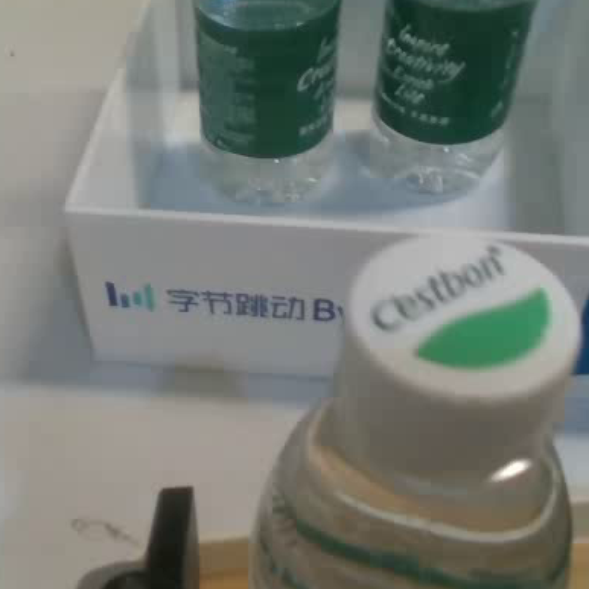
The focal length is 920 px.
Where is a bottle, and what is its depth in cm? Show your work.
Location: (414, 524)
Endpoints: (288, 442), (556, 455)
Size in the image = sqrt((556 - 288)**2 + (455 - 442)**2) = 268 px
Physical size ~ 4.3 cm
Distance from the camera = focal length * physical size / size in the image = 920 * 4.3 / 268 = 14.8 cm
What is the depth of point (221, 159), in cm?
41.6
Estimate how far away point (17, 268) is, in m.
0.41
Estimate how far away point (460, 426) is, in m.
0.12
